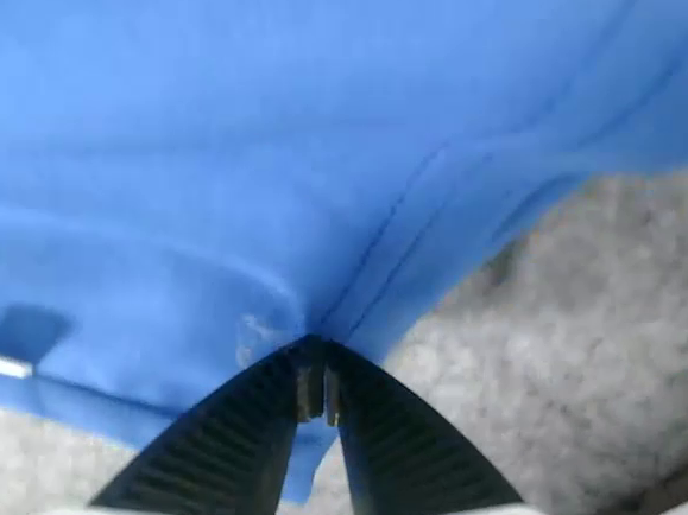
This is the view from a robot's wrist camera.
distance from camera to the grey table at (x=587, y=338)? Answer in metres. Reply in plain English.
The grey table at (x=587, y=338) lies at roughly 0.13 m from the camera.
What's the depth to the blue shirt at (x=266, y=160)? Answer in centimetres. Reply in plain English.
The depth of the blue shirt at (x=266, y=160) is 11 cm.
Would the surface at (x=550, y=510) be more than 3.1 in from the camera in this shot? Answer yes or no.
Yes.
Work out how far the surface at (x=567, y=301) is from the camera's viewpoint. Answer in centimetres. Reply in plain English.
Looking through the camera, the surface at (x=567, y=301) is about 12 cm away.
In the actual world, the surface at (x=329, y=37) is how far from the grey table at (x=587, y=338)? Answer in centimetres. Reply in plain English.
The surface at (x=329, y=37) and the grey table at (x=587, y=338) sit about 9 cm from each other.
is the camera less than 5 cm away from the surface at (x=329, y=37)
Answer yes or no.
No.
